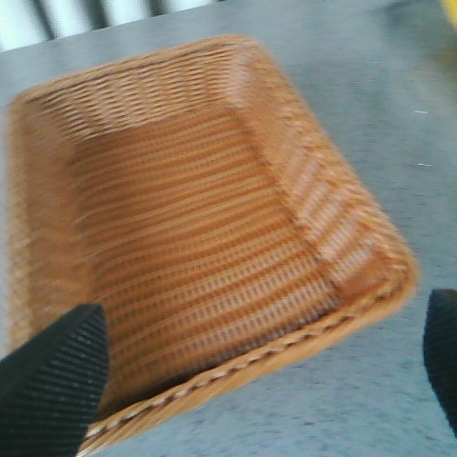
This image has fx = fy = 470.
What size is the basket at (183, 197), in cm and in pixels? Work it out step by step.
Actual size ~ 24.4 cm
Edge pixels: (6, 296), (333, 148)
Apparent size = sqrt((333 - 6)**2 + (296 - 148)**2) = 359 px
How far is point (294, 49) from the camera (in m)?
0.574
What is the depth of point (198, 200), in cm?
40.6
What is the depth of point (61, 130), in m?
0.449
